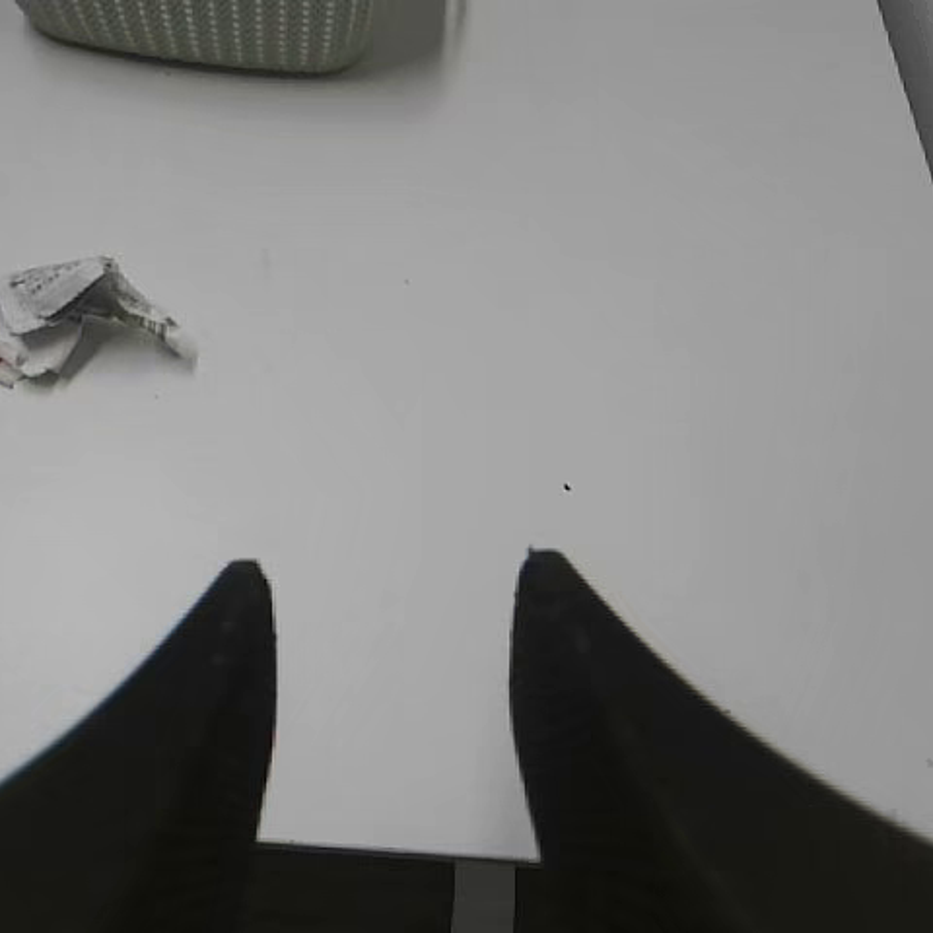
Question: From the fingertips, how far forward (along the gripper axis) is the waste paper at pixel (65, 321) in metres? Roughly is fine.
Answer: 0.25

Question: Is the gripper to the left of the waste paper at pixel (65, 321) in the image?
Answer: No.

